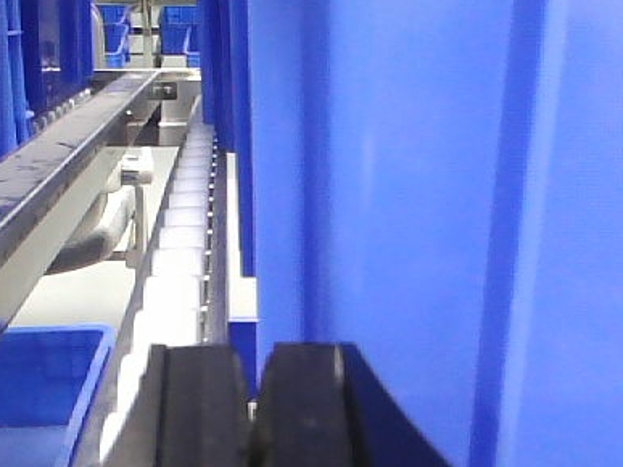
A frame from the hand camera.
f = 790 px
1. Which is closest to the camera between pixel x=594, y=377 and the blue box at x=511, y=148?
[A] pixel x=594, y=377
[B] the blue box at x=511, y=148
B
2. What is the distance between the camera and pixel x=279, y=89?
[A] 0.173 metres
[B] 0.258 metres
A
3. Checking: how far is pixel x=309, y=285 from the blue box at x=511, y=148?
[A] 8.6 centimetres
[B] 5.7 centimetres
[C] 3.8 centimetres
B
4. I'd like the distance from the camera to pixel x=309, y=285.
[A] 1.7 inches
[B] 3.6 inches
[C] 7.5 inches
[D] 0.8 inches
C
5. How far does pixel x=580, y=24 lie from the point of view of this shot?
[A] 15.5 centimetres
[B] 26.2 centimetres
A
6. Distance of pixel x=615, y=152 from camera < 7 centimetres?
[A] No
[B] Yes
A
